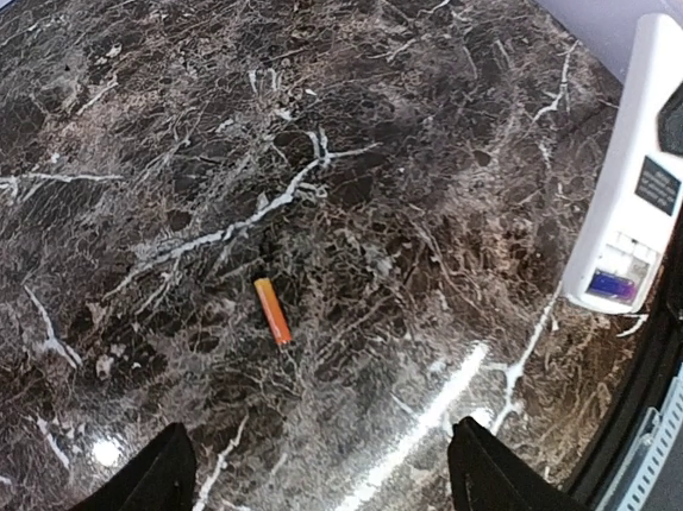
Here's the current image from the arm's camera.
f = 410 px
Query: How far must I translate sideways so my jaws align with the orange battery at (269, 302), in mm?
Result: Left 31 millimeters.
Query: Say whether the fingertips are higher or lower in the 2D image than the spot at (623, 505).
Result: Higher.
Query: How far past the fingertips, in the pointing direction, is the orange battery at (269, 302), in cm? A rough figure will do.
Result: 15 centimeters.
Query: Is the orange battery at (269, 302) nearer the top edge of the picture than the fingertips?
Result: Yes.
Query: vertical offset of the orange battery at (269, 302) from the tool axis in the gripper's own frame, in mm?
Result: Down 59 millimeters.
